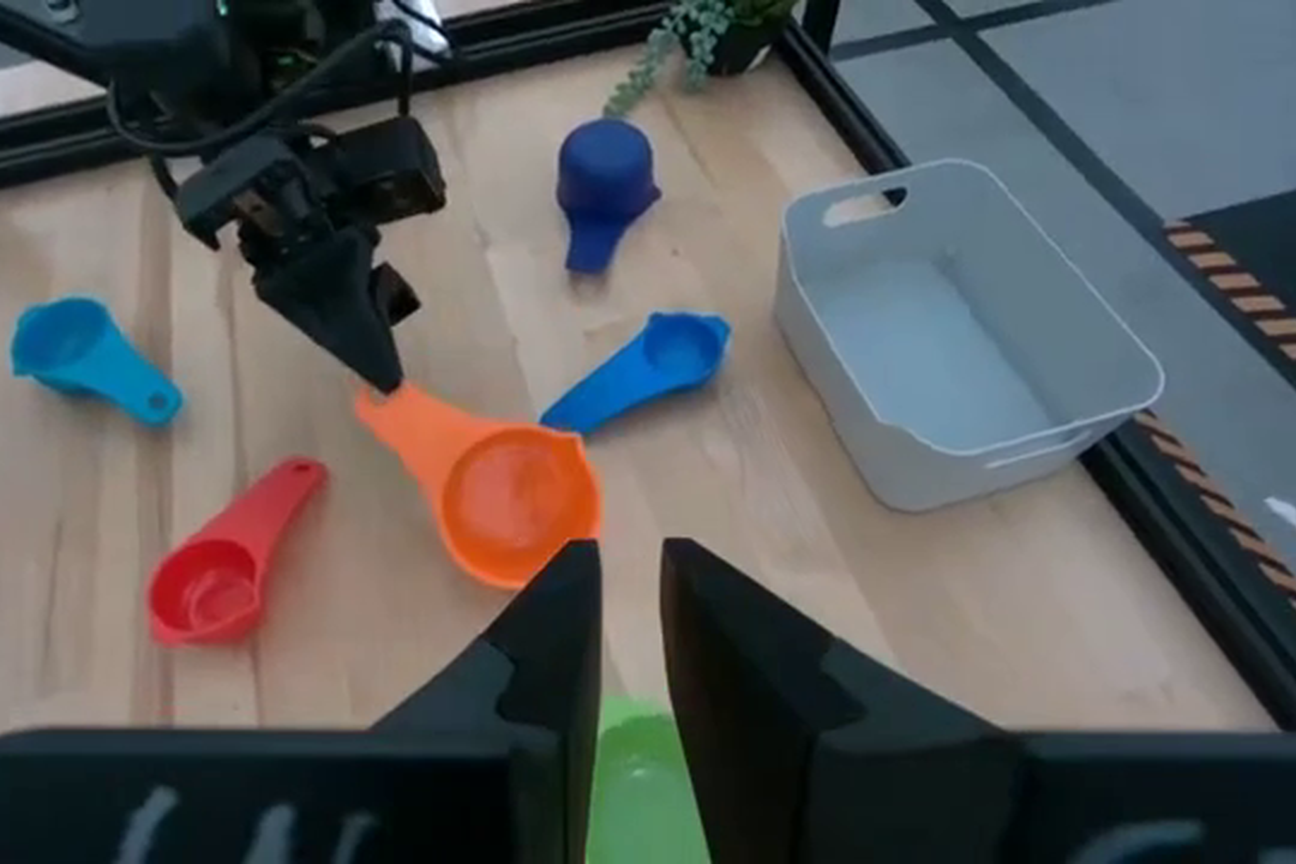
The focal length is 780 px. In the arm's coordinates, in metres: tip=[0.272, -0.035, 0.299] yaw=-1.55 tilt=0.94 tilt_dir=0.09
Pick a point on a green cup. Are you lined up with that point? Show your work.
Green cup: at (646, 824)
Going straight down, the gripper lands at: (633, 832)
Gap right in the image ≈ 0.007 m
Gap up in the image ≈ 0.003 m
Image right, in the arm's axes = (cos(yaw), sin(yaw)) = (cos(-1.55), sin(-1.55)) = (0.021, -1.000)
Image up, in the arm's axes = (-sin(yaw), cos(yaw)) = (1.000, 0.021)
Move = gap right × image right + gap up × image up = 0.007 × (0.021, -1.000) + 0.003 × (1.000, 0.021) = (0.003, -0.007) m
Target = tip + move = (0.272, -0.035) + (0.003, -0.007) = (0.275, -0.042) m
Distance to move = √(0.003² + (-0.007)²) = 0.008 m
Lined up (within 0.02 m)? 0.008 < 0.02, so yes
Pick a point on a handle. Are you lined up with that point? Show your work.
Handle: at (1078, 440)
Going straight down, the gripper lands at: (633, 832)
Gap right in the image ≈ 0.238 m
Gap up in the image ≈ 0.173 m
Image right, in the arm's axes = (cos(yaw), sin(yaw)) = (cos(-1.55), sin(-1.55)) = (0.021, -1.000)
Image up, in the arm's axes = (-sin(yaw), cos(yaw)) = (1.000, 0.021)
Move = gap right × image right + gap up × image up = 0.238 × (0.021, -1.000) + 0.173 × (1.000, 0.021) = (0.178, -0.234) m
Target = tip + move = (0.272, -0.035) + (0.178, -0.234) = (0.450, -0.269) m
Distance to move = √(0.178² + (-0.234)²) = 0.294 m
Lined up (within 0.02 m)? 0.294 ≥ 0.02, so no
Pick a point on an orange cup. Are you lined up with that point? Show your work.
Orange cup: at (502, 471)
Going straight down, the gripper lands at: (633, 832)
Gap right in the image ≈ -0.059 m
Gap up in the image ≈ 0.160 m
Image right, in the arm's axes = (cos(yaw), sin(yaw)) = (cos(-1.55), sin(-1.55)) = (0.021, -1.000)
Image up, in the arm's axes = (-sin(yaw), cos(yaw)) = (1.000, 0.021)
Move = gap right × image right + gap up × image up = -0.059 × (0.021, -1.000) + 0.160 × (1.000, 0.021) = (0.159, 0.062) m
Target = tip + move = (0.272, -0.035) + (0.159, 0.062) = (0.431, 0.027) m
Distance to move = √(0.159² + 0.062²) = 0.171 m
Lined up (within 0.02 m)? 0.171 ≥ 0.02, so no
